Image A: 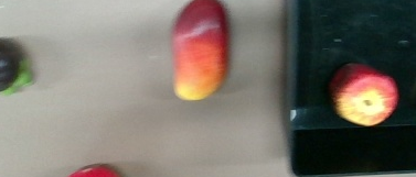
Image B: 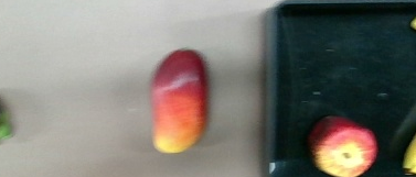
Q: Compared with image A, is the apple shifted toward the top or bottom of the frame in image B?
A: bottom
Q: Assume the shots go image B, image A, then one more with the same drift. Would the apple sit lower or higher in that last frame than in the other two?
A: higher
